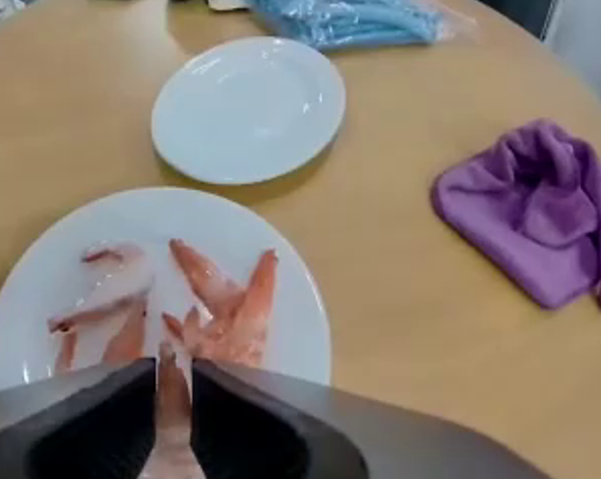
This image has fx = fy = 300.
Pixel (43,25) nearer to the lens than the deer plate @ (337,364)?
no deer plate in this image
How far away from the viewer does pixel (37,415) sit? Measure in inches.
1.9
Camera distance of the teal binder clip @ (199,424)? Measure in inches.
not in view
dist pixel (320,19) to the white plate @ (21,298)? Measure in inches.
12.8
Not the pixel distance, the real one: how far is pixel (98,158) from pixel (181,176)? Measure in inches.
2.4
